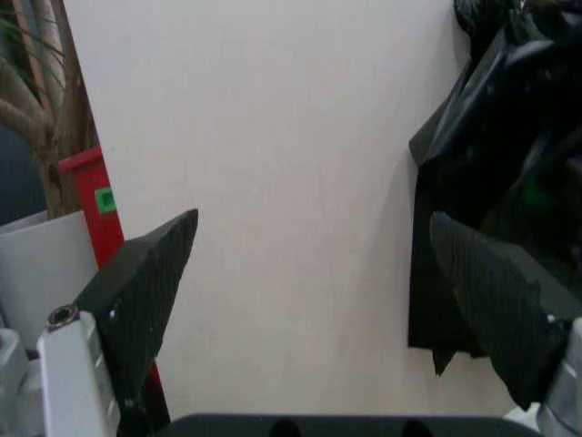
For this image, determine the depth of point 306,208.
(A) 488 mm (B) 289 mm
A
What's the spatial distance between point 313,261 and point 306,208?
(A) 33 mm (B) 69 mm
B
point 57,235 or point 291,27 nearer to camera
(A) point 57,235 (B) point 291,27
B
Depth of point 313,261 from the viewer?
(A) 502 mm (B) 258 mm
A
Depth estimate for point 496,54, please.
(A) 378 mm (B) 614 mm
A
